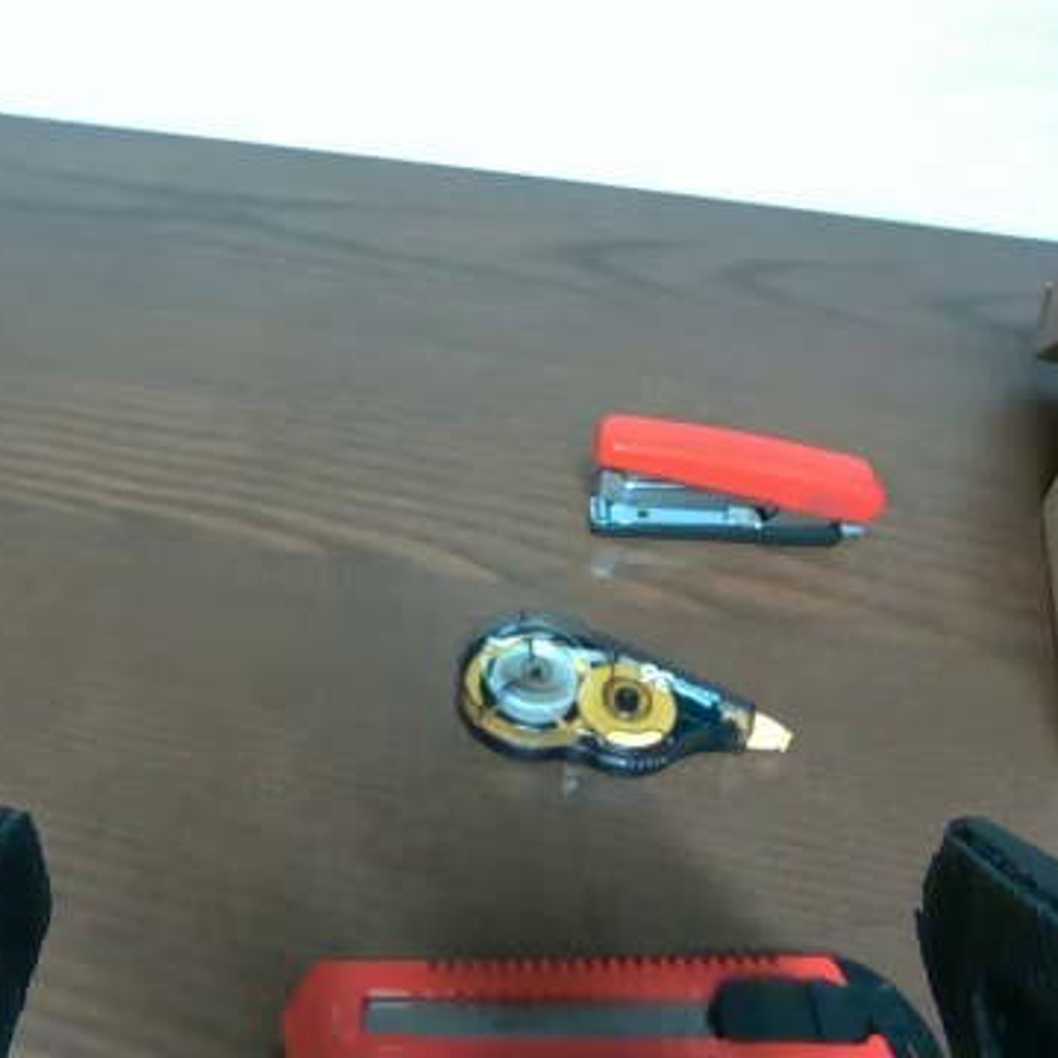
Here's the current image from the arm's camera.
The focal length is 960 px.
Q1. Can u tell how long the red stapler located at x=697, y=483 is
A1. The maximum extent of the red stapler located at x=697, y=483 is roughly 0.098m.

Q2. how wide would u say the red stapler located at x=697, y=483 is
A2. Edge to edge, the red stapler located at x=697, y=483 spans 0.038m.

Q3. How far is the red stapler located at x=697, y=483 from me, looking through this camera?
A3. The red stapler located at x=697, y=483 lies at roughly 0.334m from the camera.

